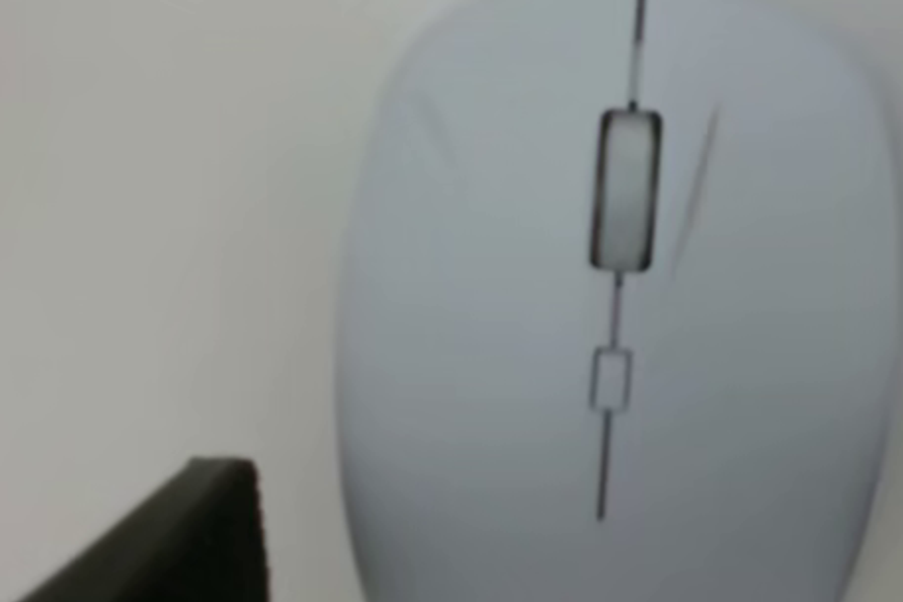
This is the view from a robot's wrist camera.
How much space is there between your fingertips and the mouse at [617, 334]? In cm, please. No need to be exact. 2 cm.
